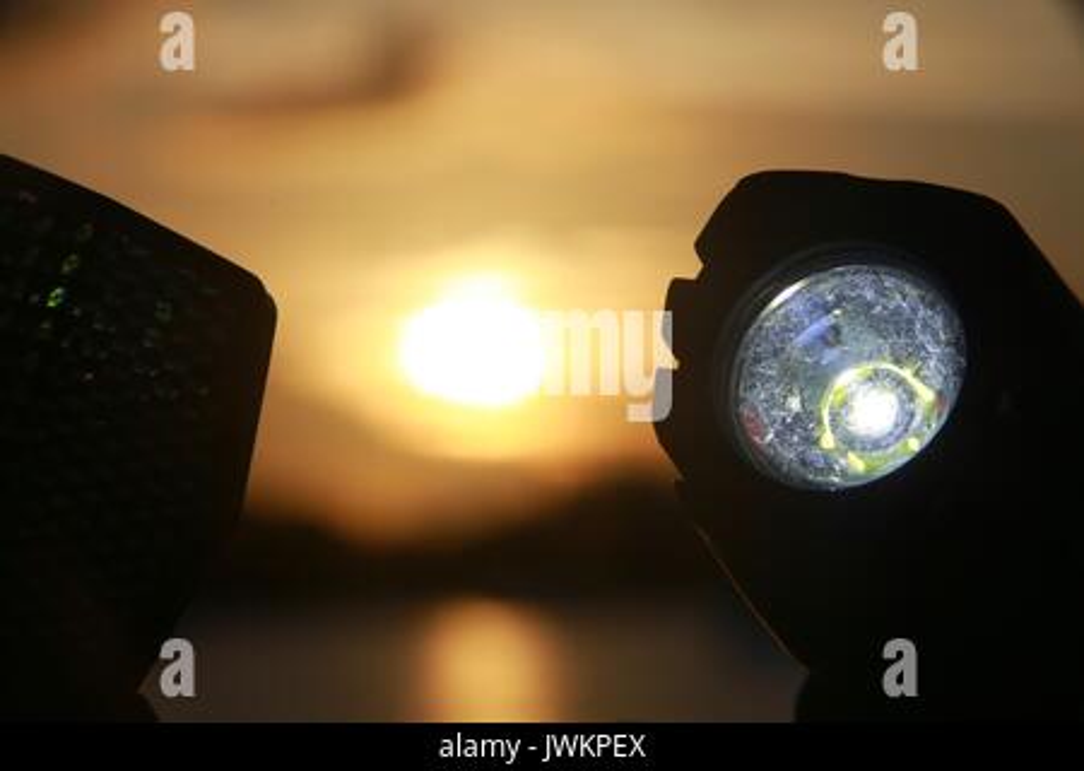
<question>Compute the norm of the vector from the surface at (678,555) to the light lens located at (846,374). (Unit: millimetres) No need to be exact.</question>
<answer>24 millimeters</answer>
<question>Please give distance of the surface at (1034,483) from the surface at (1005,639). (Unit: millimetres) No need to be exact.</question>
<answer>14 millimeters</answer>
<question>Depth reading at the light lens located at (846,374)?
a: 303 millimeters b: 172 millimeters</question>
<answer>b: 172 millimeters</answer>
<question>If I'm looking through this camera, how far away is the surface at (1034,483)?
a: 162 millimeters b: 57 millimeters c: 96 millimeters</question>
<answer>a: 162 millimeters</answer>
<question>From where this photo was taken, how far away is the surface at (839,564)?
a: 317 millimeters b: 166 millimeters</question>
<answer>b: 166 millimeters</answer>
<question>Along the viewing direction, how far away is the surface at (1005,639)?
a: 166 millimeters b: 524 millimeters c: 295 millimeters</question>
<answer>a: 166 millimeters</answer>
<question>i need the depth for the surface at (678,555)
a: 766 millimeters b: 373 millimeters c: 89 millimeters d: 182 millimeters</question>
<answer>d: 182 millimeters</answer>
